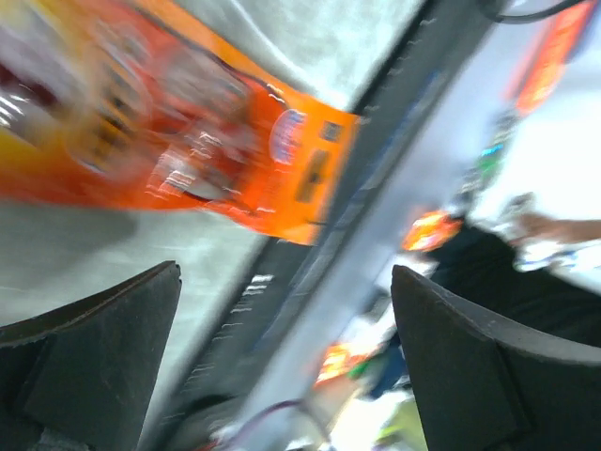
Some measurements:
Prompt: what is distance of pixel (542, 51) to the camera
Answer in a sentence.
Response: Relative to the camera, pixel (542, 51) sits at a depth of 626 millimetres.

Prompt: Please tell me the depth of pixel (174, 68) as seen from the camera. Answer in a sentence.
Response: Along the camera's viewing axis, pixel (174, 68) is 114 millimetres out.

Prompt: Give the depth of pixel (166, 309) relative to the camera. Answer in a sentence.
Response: The range from the camera to pixel (166, 309) is 134 millimetres.

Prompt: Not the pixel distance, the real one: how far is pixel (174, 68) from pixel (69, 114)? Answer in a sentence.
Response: Going straight from pixel (174, 68) to pixel (69, 114) covers 35 millimetres.

